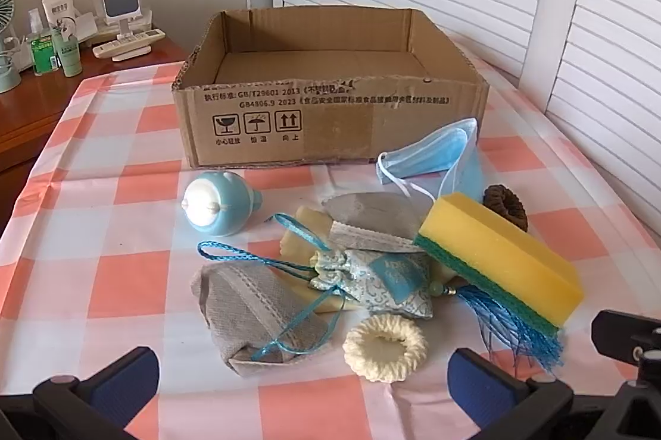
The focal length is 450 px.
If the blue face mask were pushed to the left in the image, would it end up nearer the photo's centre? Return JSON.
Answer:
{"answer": "yes"}
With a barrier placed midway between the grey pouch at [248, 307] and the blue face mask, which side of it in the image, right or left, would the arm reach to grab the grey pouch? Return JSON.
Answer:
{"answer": "left"}
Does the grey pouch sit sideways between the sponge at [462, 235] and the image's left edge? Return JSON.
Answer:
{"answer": "yes"}
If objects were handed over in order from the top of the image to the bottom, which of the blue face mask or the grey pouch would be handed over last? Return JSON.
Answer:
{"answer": "the grey pouch"}
